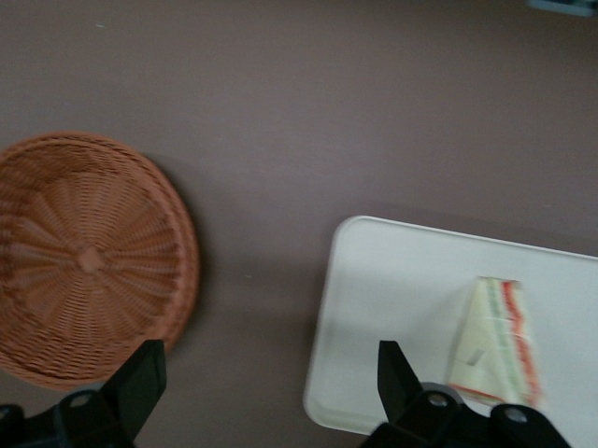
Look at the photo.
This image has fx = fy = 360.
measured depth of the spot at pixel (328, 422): 446 millimeters
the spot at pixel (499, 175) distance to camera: 426 millimeters
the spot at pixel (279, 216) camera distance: 440 millimeters
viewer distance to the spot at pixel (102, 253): 440 millimeters
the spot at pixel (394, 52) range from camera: 424 millimeters
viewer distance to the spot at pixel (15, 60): 446 millimeters
